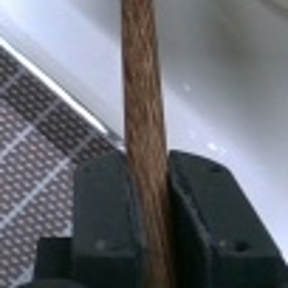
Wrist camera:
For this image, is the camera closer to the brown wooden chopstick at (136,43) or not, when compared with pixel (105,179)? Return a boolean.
false
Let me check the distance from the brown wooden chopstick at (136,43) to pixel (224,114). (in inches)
around 1.9 in
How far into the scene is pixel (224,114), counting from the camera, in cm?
around 16.6 cm
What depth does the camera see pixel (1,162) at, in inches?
around 6.1 in
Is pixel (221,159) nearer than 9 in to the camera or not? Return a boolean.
true
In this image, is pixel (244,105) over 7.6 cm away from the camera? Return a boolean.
true
